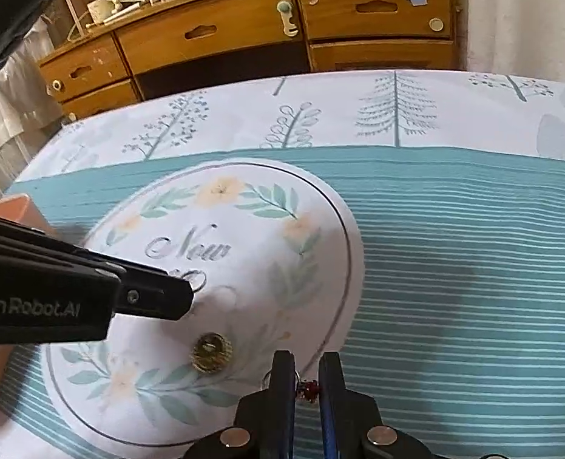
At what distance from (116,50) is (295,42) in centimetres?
50.8

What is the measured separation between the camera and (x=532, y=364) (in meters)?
0.125

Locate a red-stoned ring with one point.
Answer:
(309, 391)

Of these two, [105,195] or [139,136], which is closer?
[105,195]

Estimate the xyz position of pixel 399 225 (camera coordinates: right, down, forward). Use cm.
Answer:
(6.3, -0.3, 19.4)

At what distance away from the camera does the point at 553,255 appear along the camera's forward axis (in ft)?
0.522

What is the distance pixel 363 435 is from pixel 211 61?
3.258ft

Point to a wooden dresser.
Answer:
[287, 21]

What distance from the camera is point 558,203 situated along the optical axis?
0.597 feet

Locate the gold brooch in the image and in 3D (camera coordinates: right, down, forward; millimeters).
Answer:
(212, 352), at (-31, 54, 156)

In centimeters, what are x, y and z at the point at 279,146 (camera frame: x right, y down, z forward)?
(-0.3, -6.2, 27.2)

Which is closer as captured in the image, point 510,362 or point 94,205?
point 510,362

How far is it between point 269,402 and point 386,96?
280mm

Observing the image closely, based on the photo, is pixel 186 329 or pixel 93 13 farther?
pixel 93 13

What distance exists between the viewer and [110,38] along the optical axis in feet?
2.874

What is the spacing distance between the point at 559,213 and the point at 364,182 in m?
0.125

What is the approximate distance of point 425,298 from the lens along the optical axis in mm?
159

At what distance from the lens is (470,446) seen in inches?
4.32

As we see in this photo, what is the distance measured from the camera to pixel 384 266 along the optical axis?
0.577ft

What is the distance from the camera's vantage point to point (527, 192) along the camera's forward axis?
0.193 metres
